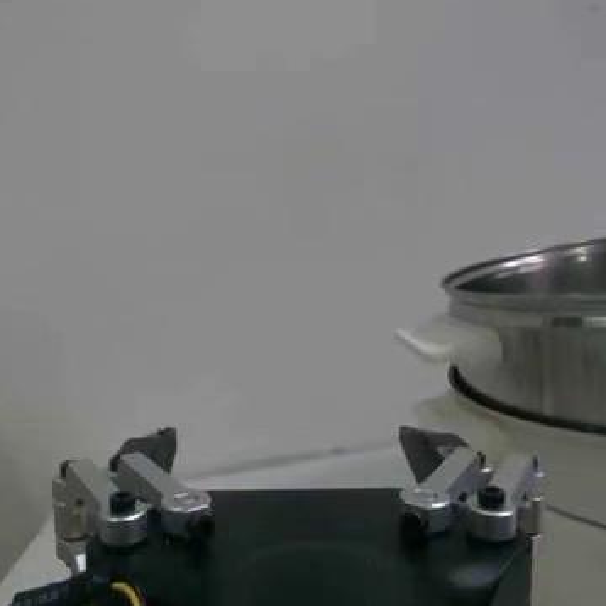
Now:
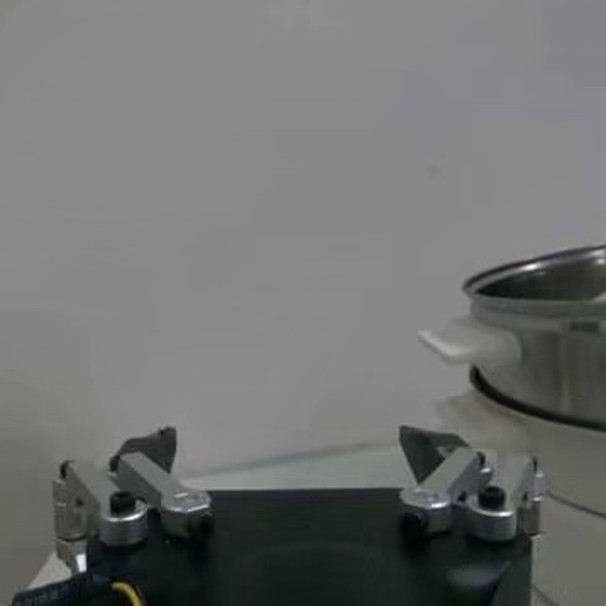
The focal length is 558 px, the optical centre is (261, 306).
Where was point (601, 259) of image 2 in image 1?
[583, 256]
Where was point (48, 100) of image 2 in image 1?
[14, 90]
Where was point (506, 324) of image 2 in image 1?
[487, 320]
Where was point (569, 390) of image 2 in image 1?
[552, 389]
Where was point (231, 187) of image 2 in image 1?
[204, 182]
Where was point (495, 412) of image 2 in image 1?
[475, 413]
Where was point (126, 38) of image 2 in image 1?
[95, 26]
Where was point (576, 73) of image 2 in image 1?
[556, 68]
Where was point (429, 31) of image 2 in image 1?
[408, 23]
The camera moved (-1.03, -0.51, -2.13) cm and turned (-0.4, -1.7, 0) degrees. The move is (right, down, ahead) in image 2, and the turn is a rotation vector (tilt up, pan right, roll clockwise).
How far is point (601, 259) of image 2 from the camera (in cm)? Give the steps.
In image 1: (583, 256)
Lens distortion: small
Corrected for the turn = (583, 256) rotated by (0.4, 1.7, 0) degrees = (606, 251)
Disparity in y = 251 - 259 = -8 px, too small to triangulate
Depth by eye ~ 49.1 cm
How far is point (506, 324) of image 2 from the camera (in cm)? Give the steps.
In image 1: (487, 320)
Lens distortion: small
Corrected for the turn = (487, 320) rotated by (0.4, 1.7, 0) degrees = (506, 316)
Disparity in y = 316 - 324 = -8 px, too small to triangulate
Depth by eye ~ 34.8 cm
